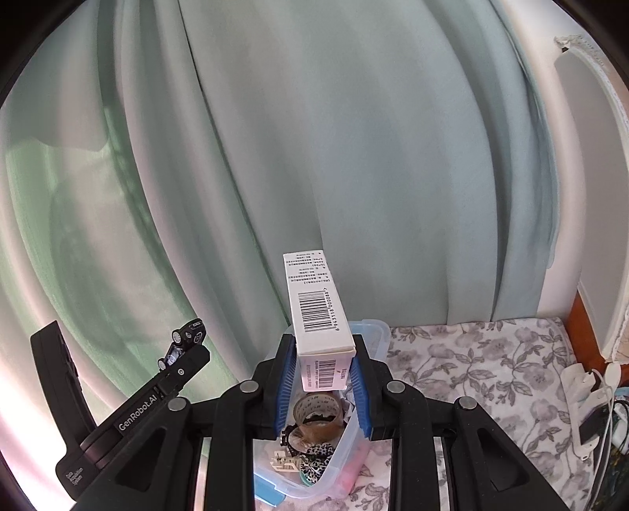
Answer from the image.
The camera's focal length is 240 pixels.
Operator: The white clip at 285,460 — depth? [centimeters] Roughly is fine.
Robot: approx. 33 centimeters
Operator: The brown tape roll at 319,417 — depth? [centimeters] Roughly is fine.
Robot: approx. 38 centimeters
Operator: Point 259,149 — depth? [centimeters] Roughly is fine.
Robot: approx. 40 centimeters
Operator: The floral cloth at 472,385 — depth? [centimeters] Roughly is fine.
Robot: approx. 36 centimeters
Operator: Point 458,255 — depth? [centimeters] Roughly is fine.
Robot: approx. 37 centimeters
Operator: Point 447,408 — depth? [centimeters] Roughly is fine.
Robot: approx. 7 centimeters
